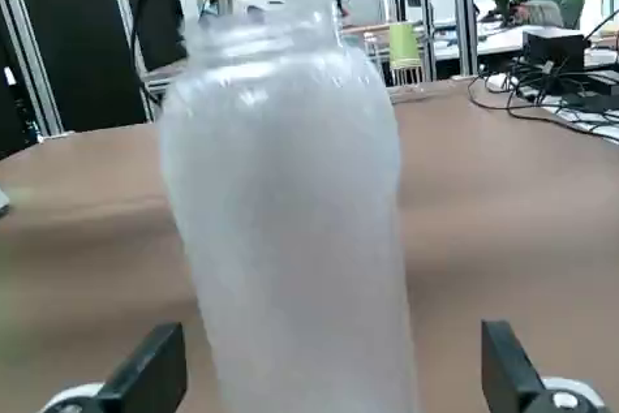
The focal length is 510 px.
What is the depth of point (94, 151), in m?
1.118
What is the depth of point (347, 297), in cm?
17.4
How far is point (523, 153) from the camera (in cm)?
73.3
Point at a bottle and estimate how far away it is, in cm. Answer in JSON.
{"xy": [292, 228], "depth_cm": 16.0}
